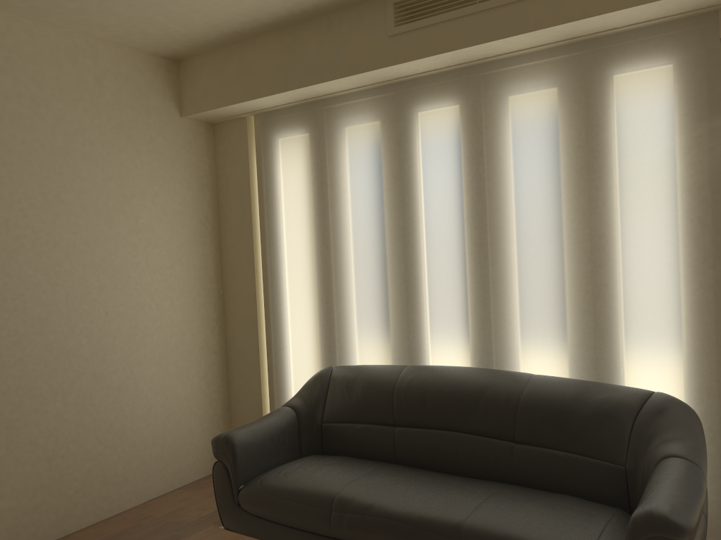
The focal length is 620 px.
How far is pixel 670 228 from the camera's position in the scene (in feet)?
9.75

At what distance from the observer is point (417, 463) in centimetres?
330

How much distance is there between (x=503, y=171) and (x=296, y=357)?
1907 millimetres

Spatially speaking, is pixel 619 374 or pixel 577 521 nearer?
pixel 577 521

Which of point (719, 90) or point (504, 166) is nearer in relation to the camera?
point (719, 90)

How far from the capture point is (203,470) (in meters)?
4.54

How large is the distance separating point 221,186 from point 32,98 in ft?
4.70

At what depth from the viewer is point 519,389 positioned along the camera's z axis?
3.08m

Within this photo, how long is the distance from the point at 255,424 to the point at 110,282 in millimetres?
1346

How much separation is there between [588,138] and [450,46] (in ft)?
2.80

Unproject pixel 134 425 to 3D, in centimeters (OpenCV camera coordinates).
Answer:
(-147, 101, 407)

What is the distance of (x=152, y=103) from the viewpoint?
13.9ft

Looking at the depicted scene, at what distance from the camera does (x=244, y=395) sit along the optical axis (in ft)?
15.3

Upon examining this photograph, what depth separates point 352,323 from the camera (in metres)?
4.04

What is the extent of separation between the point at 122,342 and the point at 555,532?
2839mm

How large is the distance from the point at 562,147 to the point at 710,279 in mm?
952

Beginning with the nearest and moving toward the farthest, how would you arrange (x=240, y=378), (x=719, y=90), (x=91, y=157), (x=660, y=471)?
(x=660, y=471)
(x=719, y=90)
(x=91, y=157)
(x=240, y=378)

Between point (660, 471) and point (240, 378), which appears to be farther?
point (240, 378)

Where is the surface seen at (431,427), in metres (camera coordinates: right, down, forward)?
(0.37, 0.83, 3.28)

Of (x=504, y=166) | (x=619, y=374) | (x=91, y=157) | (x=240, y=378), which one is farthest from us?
(x=240, y=378)

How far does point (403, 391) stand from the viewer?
3396 mm

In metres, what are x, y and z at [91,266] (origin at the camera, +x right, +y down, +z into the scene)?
(-1.65, -0.02, 3.85)

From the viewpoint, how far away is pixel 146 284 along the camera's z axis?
13.7 feet
